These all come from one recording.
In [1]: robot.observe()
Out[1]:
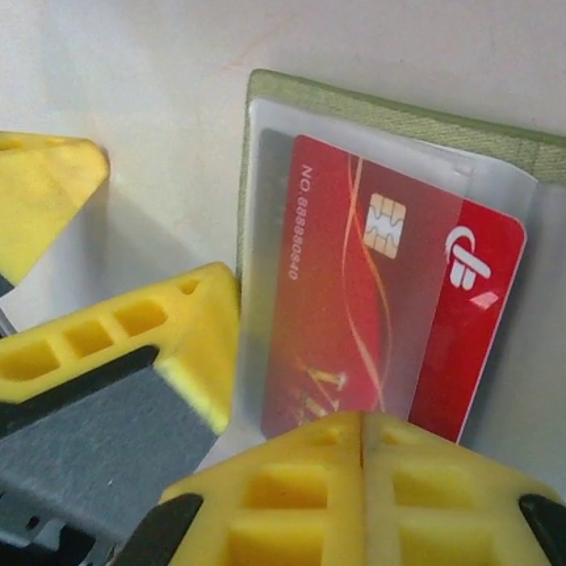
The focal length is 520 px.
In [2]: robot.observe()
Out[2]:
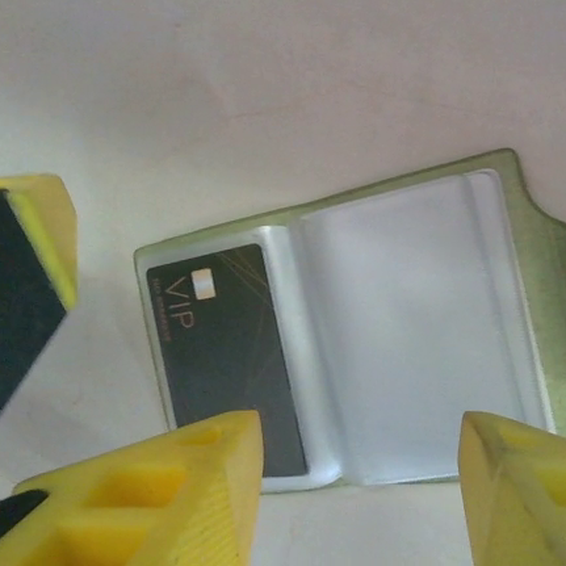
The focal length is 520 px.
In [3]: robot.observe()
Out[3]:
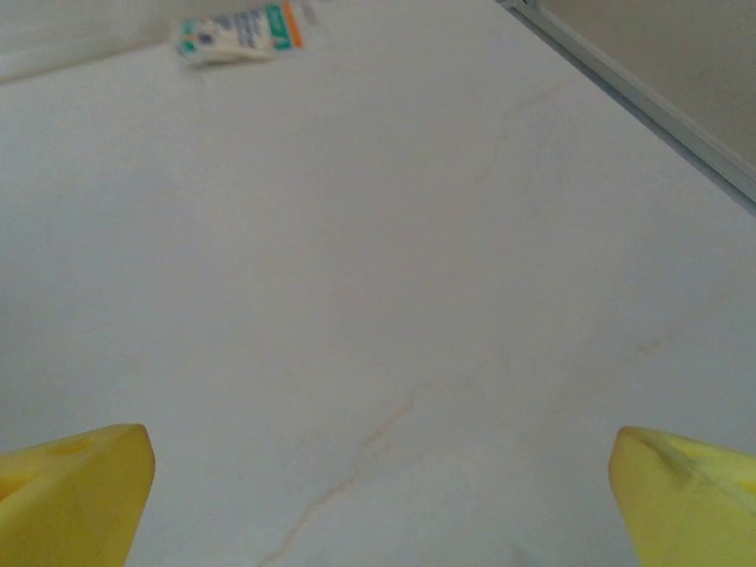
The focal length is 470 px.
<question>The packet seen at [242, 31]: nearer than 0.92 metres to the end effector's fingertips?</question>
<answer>yes</answer>
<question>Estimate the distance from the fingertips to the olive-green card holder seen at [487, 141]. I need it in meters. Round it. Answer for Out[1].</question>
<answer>0.06</answer>
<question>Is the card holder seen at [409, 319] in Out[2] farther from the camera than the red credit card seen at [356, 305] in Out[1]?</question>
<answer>yes</answer>
